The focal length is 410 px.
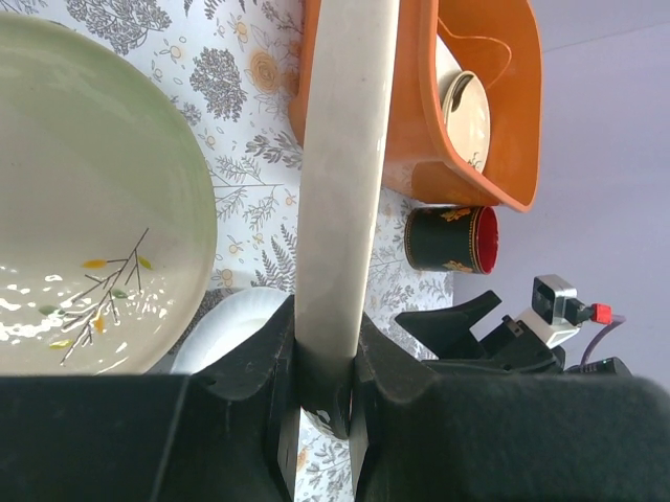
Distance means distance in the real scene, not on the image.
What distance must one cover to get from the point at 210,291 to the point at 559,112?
693 millimetres

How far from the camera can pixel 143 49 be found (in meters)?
0.302

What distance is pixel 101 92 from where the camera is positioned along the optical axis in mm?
233

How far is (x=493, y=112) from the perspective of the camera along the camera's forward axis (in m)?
0.638

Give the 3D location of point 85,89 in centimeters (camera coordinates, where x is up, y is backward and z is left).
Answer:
(9.2, -22.6, 13.5)

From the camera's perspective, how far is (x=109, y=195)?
24.4 cm

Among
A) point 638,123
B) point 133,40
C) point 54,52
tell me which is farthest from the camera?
point 638,123

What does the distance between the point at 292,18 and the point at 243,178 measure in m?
0.187

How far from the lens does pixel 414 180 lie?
47.0 centimetres

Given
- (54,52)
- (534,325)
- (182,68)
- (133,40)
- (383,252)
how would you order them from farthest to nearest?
1. (383,252)
2. (534,325)
3. (182,68)
4. (133,40)
5. (54,52)

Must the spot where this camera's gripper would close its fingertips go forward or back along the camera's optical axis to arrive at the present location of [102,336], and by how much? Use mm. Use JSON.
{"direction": "forward", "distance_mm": 98}

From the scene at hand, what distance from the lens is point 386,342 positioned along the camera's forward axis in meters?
0.098

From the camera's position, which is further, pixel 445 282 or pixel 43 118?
pixel 445 282

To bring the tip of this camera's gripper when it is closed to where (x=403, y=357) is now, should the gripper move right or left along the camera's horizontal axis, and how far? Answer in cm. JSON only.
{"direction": "right", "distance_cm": 1.8}

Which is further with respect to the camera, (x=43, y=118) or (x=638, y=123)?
(x=638, y=123)

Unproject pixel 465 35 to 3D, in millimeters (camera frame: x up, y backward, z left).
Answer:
(323, -597, -203)

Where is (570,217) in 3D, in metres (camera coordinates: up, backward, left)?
(0.066, -0.713, -0.426)

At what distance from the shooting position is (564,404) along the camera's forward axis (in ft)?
0.106

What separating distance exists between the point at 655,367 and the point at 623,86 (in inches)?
18.02

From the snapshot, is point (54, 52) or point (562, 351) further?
point (562, 351)

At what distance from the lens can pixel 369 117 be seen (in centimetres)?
7.6

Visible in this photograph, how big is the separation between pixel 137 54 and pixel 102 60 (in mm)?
80

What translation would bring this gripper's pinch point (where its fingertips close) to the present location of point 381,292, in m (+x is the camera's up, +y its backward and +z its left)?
(-0.035, -0.435, -0.079)

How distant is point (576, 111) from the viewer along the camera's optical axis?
70.7 centimetres

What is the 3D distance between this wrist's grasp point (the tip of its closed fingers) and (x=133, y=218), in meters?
0.167

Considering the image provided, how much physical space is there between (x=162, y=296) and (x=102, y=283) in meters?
0.042
